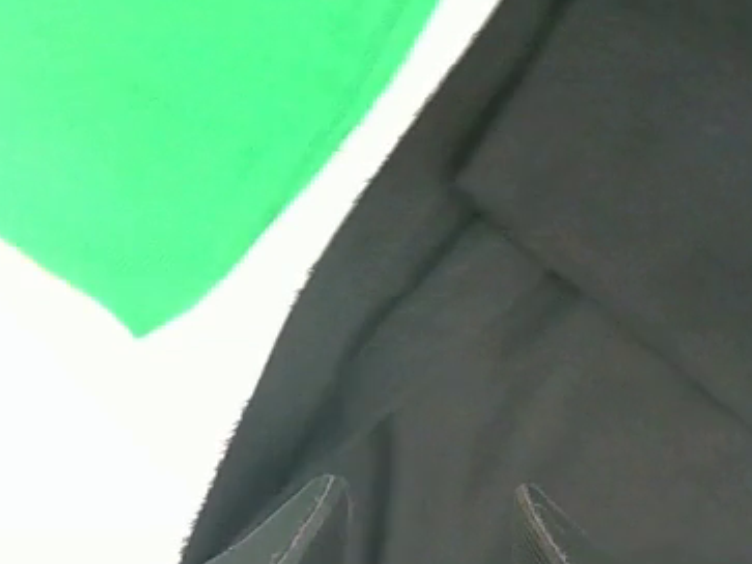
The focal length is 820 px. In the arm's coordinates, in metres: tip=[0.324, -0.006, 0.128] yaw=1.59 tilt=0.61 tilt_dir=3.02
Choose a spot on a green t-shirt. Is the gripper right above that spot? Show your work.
Green t-shirt: at (119, 75)
Spot straight below the gripper: (395, 366)
Offset right in the image ≈ -0.071 m
Offset up in the image ≈ 0.082 m
Image right, in the arm's axes = (cos(yaw), sin(yaw)) = (cos(1.59), sin(1.59)) = (-0.019, 1.000)
Image up, in the arm's axes = (-sin(yaw), cos(yaw)) = (-1.000, -0.019)
Move = offset right × image right + offset up × image up = -0.071 × (-0.019, 1.000) + 0.082 × (-1.000, -0.019) = (-0.081, -0.073) m
Target = tip + move = (0.324, -0.006) + (-0.081, -0.073) = (0.243, -0.079) m
Length of the move = √((-0.081)² + (-0.073)²) = 0.109 m
Lined up (within 0.02 m)? 0.109 ≥ 0.02, so no
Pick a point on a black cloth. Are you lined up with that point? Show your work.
Black cloth: at (703, 266)
Spot straight below the gripper: (395, 366)
Offset right in the image ≈ 0.097 m
Offset up in the image ≈ 0.030 m
Image right, in the arm's axes = (cos(yaw), sin(yaw)) = (cos(1.59), sin(1.59)) = (-0.019, 1.000)
Image up, in the arm's axes = (-sin(yaw), cos(yaw)) = (-1.000, -0.019)
Move = offset right × image right + offset up × image up = 0.097 × (-0.019, 1.000) + 0.030 × (-1.000, -0.019) = (-0.032, 0.096) m
Target = tip + move = (0.324, -0.006) + (-0.032, 0.096) = (0.292, 0.090) m
Length of the move = √((-0.032)² + 0.096²) = 0.101 m
Lined up (within 0.02 m)? 0.101 ≥ 0.02, so no
